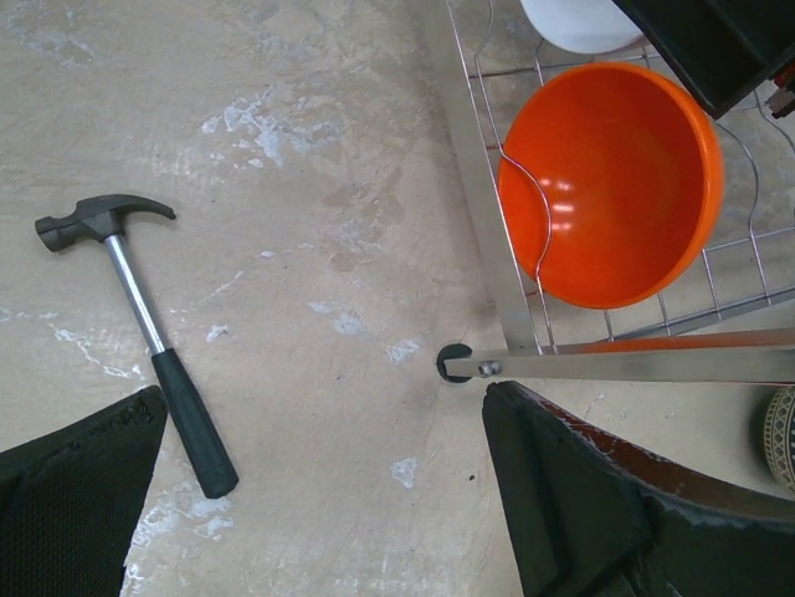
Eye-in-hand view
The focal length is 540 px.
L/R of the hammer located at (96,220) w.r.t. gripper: left
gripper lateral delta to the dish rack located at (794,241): right 13 inches
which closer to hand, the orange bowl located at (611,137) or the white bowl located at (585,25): the orange bowl
